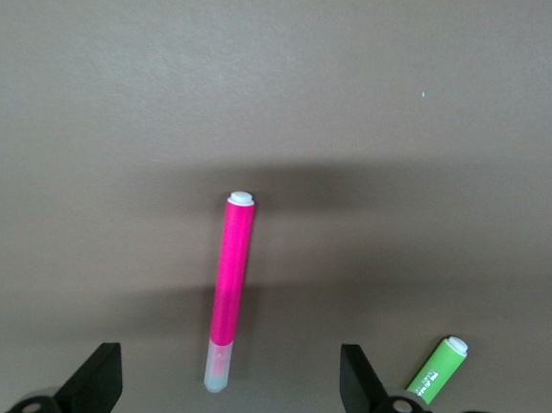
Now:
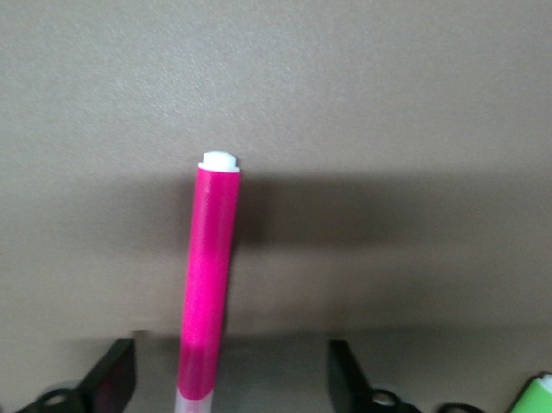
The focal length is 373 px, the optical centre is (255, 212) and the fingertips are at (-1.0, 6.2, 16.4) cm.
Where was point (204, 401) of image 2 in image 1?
[228, 346]
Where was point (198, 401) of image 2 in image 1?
[224, 346]
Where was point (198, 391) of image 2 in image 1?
[224, 339]
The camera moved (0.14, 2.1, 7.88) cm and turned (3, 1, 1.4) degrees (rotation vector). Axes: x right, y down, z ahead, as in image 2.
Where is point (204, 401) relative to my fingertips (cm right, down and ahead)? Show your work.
Same point in image 1: (228, 346)
Lens distortion: small
With the camera's turn undone = (228, 346) rotated by (-3, -1, -1.4) degrees = (224, 369)
Parallax in y = 369 − 401 = -32 px
Pixels from centre = 369 − 212 = 157 px
Depth = (focal length × move down − pixels from centre × move ahead) / parallax = (373 × 2.1 − 157 × 7.88) / (-32) = (783.3 − 1237.16) / (-32) = -453.86 / (-32) = 14.2 cm
Right of the camera = (x − centre x) × depth / focal length = (204 − 255) × 14.2 / 373 = -1.9 cm
Down from the camera = (y − centre y) × depth / focal length = (401 − 212) × 14.2 / 373 = 7.2 cm
From the fingertips = (right, down, depth) − fingertips = (-1.9, 7.2, 14.2) − (-1.0, 6.2, 16.4) = (-0.9, 1.0, -2.2) cm
Is that point where the fingertips would close? yes
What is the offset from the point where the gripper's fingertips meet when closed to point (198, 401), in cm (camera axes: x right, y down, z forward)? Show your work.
Same point in image 1: (224, 346)
Lens distortion: small
With the camera's turn undone = (224, 346) rotated by (-3, -1, -1.4) degrees = (220, 370)
Parallax in y = 370 − 401 = -31 px
Pixels from centre = 370 − 212 = 158 px
Depth = (focal length × move down − pixels from centre × move ahead) / parallax = (373 × 2.1 − 158 × 7.88) / (-31) = (783.3 − 1245.04) / (-31) = -461.74 / (-31) = 14.9 cm
Right of the camera = (x − centre x) × depth / focal length = (198 − 255) × 14.9 / 373 = -2.3 cm
Down from the camera = (y − centre y) × depth / focal length = (401 − 212) × 14.9 / 373 = 7.5 cm
From the fingertips = (right, down, depth) − fingertips = (-2.3, 7.5, 14.9) − (-1.0, 6.2, 16.4) = (-1.3, 1.3, -1.5) cm
Is that point where the fingertips would close? maybe
